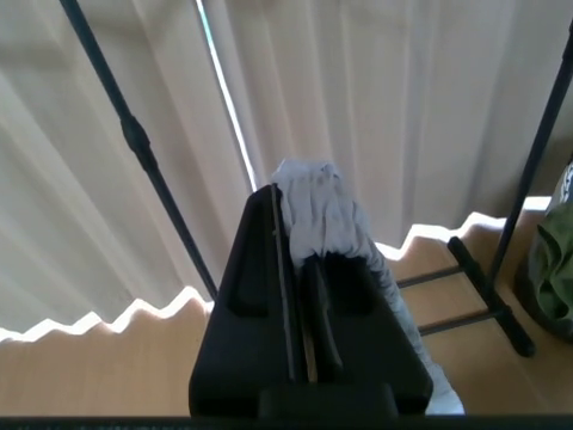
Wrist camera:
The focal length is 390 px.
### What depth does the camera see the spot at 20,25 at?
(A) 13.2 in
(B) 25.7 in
(B)

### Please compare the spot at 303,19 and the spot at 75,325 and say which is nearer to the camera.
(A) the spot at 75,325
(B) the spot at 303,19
(B)

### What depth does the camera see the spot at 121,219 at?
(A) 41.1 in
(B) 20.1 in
(A)

